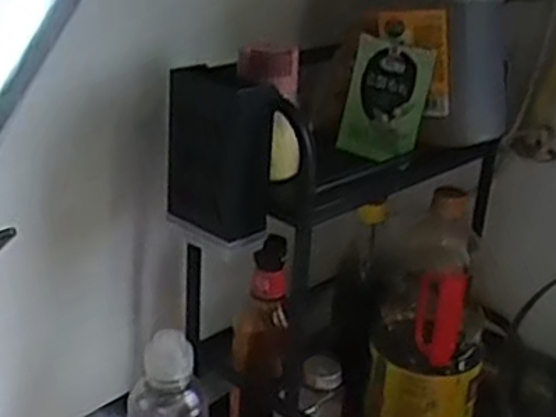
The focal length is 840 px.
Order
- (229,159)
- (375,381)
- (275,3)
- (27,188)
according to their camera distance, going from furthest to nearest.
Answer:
(375,381), (275,3), (27,188), (229,159)

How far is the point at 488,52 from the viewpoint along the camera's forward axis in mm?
734

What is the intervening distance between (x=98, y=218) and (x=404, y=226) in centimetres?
32.1

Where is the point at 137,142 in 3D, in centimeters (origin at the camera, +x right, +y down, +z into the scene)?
(-12.7, -5.9, 76.3)

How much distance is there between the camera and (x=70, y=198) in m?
0.754

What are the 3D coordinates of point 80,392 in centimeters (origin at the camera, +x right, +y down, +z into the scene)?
(-19.4, 18.1, 83.6)

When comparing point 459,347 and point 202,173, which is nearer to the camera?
point 202,173

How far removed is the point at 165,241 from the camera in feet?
2.720

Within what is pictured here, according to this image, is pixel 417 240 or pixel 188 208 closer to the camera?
pixel 188 208

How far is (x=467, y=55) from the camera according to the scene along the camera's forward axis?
2.473 feet

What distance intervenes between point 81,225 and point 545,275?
49.3 cm

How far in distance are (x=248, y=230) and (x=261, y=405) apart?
0.245 meters

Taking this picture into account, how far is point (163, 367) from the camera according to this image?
72.5 cm

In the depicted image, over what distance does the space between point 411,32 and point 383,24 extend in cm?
3.3

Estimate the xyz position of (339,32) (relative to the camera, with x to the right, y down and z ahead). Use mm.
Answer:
(62, -179, 853)

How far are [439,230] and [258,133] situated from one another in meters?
0.273

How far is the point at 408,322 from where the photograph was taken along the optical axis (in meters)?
0.885

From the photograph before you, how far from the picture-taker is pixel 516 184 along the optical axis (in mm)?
907

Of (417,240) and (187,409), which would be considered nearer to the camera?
(187,409)

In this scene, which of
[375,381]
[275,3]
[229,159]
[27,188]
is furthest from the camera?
[375,381]

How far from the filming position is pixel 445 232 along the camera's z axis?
2.784 ft

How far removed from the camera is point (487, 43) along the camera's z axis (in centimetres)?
73.3

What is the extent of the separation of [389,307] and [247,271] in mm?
176
